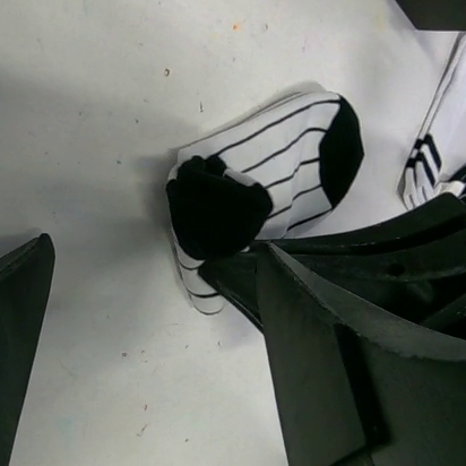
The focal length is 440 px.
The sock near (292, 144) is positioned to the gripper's right.
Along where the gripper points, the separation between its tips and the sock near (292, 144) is 9 cm.
